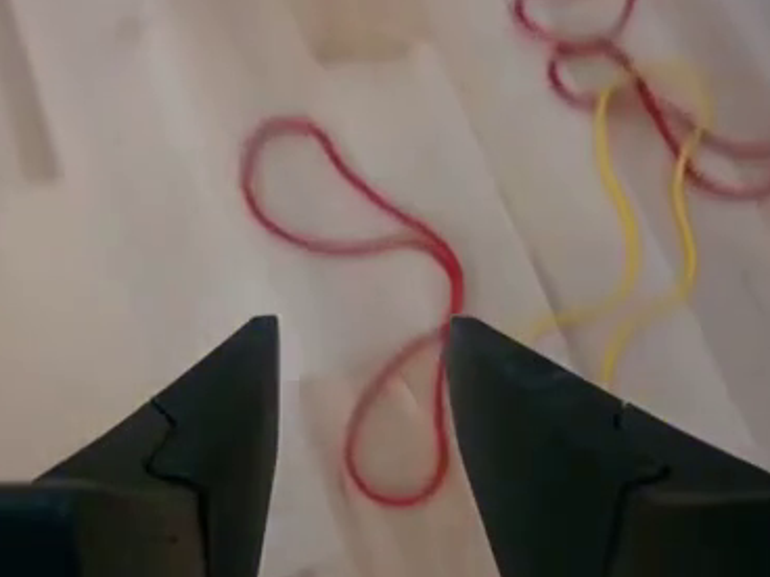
The photo places the figure-eight located at 450,262 at a depth of 21.5cm.
Aligning the TCP with the figure-eight located at 450,262 requires a shift to the right.
